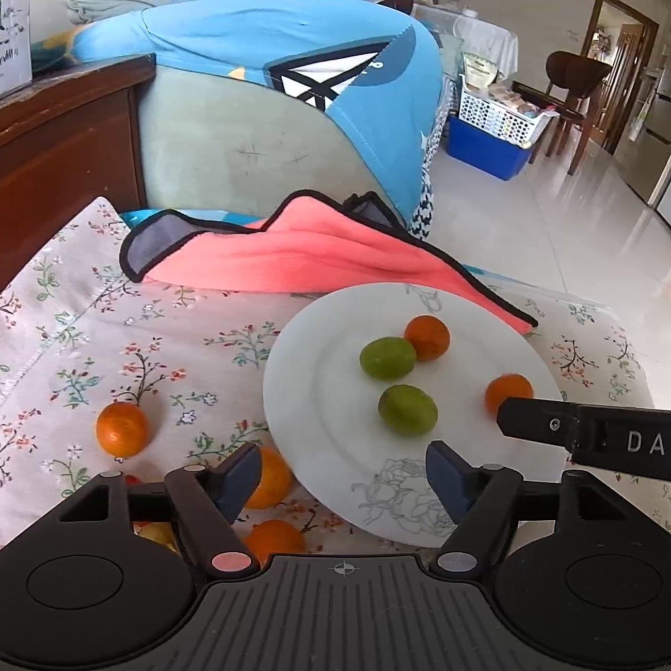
The green fruit located at (409, 411) measures 3.6 cm across.
For the floral cloth located at (74, 338) versus the orange located at (122, 427), closer to the camera is the orange.
